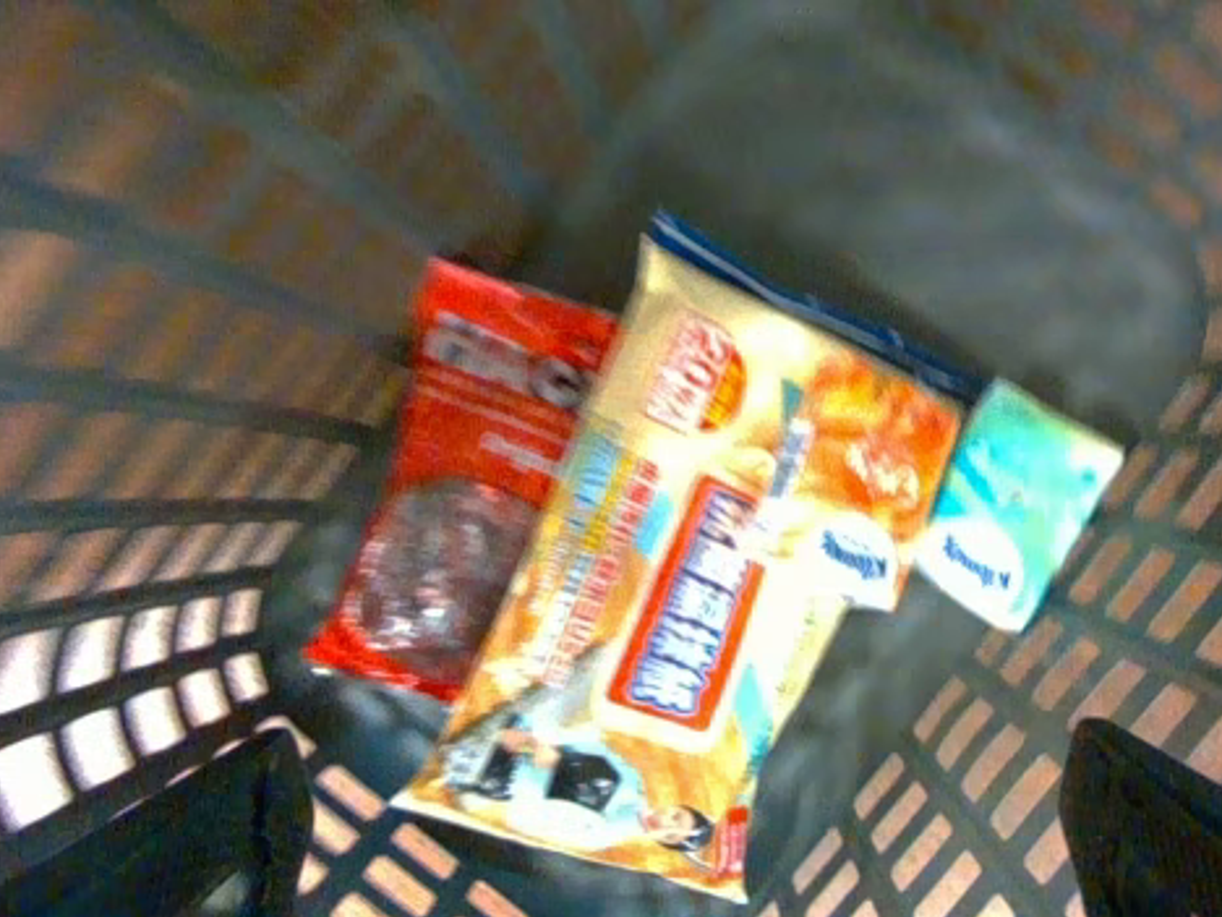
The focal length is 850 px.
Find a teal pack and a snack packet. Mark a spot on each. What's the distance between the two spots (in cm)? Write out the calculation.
Teal pack: at (1035, 466), depth ≈ 29.9 cm
Snack packet: at (513, 343), depth ≈ 29.3 cm
Offset across the image ≈ 18.8 cm
Depth offset = 29.9 - 29.3 = 0.6 cm
Total distance = √(offset across the image² + depth offset²) = √(18.8² + 0.6²) = 18.8 cm
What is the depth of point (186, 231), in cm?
18.1
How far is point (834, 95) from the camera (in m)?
0.327
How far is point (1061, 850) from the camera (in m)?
0.218
